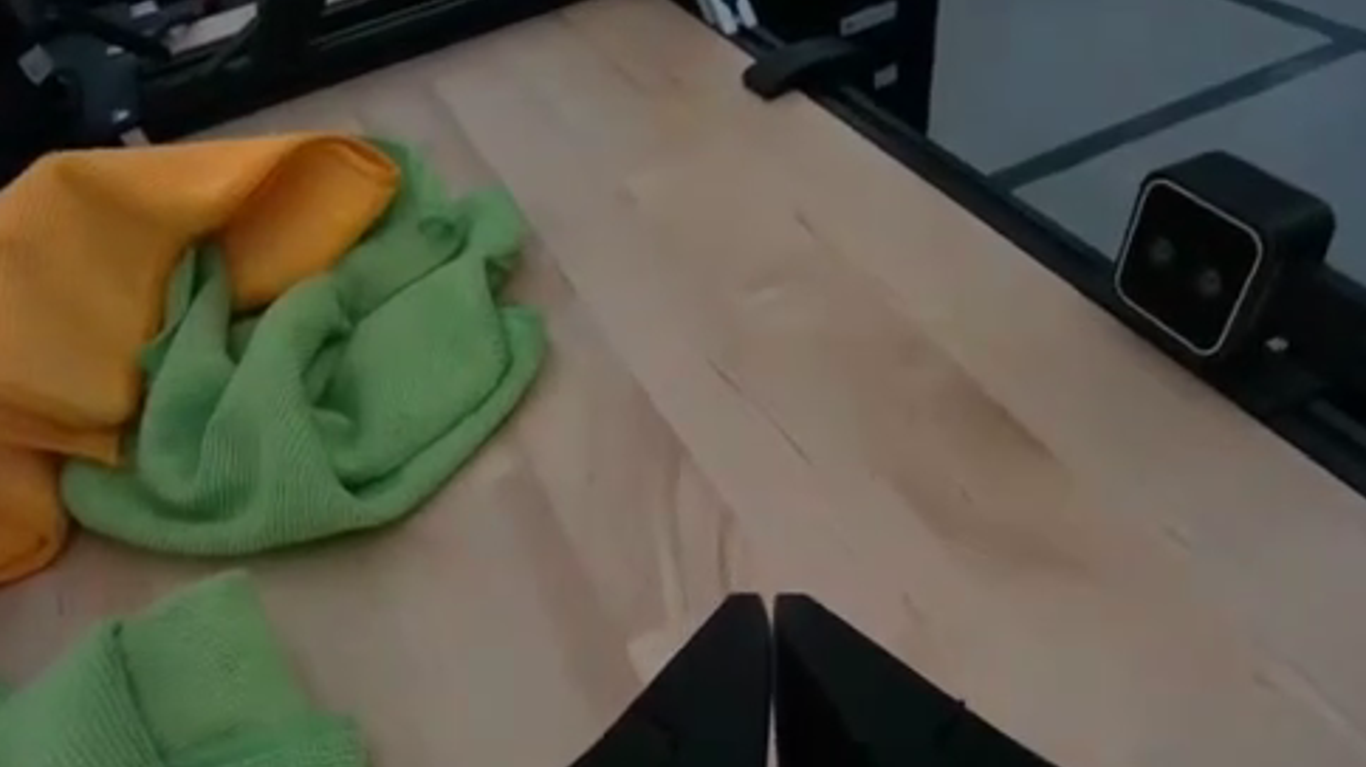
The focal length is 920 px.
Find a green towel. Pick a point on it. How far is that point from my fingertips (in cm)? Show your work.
Where the fingertips would meet: at (786, 647), depth: about 11.0 cm
Green towel: at (328, 404), depth: about 30.0 cm
Ahead = object depth - fingertip depth = 30.0 - 11.0 = 19.0 cm
Right of the fingertips: about -13.3 cm
Down from the fingertips: about -4.6 cm
Distance = sqrt(ahead^2 + right^2 + down^2) = sqrt(19.0^2 + (-13.3)^2 + (-4.6)^2) = 23.6 cm
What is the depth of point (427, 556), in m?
0.28
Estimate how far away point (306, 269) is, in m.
0.33
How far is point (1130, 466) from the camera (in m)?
0.27
